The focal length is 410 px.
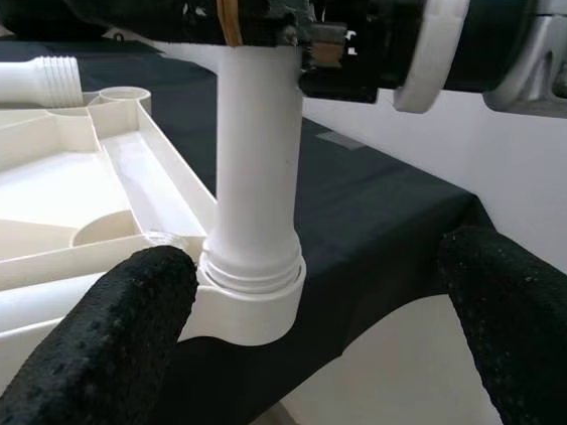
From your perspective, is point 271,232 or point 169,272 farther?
point 271,232

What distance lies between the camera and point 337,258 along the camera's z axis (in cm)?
27.2

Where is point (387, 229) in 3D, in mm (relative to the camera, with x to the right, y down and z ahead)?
(81, 13, 315)

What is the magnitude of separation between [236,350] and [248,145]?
11.1 centimetres

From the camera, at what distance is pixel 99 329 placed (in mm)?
63

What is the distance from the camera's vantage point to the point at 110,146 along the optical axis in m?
0.379

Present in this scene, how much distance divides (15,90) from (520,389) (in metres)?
0.456

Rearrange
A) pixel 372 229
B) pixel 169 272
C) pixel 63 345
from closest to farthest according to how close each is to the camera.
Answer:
pixel 63 345, pixel 169 272, pixel 372 229

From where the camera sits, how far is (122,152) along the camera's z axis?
0.370 meters

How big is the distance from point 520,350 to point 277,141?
0.348 feet

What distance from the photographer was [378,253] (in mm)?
297

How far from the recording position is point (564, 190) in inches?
11.38

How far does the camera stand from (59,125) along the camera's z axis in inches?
14.22

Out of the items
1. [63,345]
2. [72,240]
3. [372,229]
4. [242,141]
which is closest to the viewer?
[63,345]

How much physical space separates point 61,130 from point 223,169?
0.264 meters

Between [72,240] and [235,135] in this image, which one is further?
[72,240]

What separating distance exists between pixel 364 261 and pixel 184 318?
204 millimetres

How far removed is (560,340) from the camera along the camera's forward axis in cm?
6.2

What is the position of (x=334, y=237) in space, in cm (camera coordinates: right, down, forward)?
(3.7, 1.8, 29.1)

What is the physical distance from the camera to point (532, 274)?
0.242 feet

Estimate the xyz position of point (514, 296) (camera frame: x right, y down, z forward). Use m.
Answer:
(0.042, 0.015, 0.073)

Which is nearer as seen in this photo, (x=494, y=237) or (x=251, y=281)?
(x=494, y=237)
